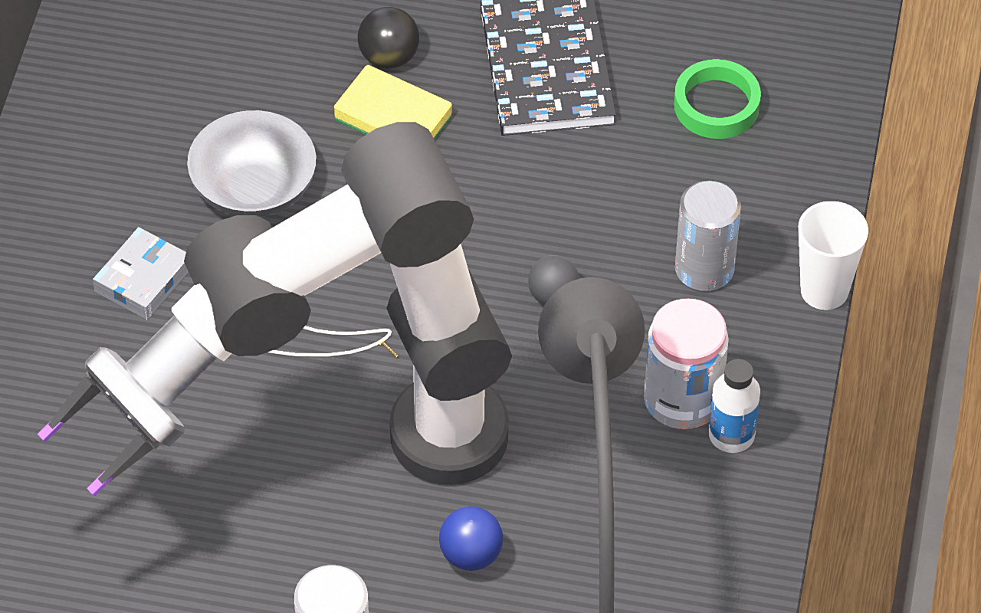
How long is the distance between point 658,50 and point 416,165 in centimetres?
79.4

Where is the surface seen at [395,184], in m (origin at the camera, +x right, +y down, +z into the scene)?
(-0.091, -0.117, 3.415)

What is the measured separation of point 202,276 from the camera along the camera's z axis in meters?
3.55

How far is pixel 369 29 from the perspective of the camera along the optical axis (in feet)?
13.42

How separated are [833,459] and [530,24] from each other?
40.15 inches

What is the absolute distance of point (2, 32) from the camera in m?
4.04

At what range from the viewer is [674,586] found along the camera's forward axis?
146.63 inches

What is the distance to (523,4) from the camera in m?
4.17

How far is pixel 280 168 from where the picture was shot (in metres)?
4.04

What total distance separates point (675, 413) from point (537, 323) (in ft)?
0.68

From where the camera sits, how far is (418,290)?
3.54 metres

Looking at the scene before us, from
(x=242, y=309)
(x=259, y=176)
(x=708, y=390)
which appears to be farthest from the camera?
(x=259, y=176)

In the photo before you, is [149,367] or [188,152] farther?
[188,152]

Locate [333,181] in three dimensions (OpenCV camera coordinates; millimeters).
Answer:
(-177, -141, 4037)

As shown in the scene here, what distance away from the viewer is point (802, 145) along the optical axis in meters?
4.07

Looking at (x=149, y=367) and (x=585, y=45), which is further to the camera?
(x=585, y=45)

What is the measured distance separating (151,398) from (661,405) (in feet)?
1.90
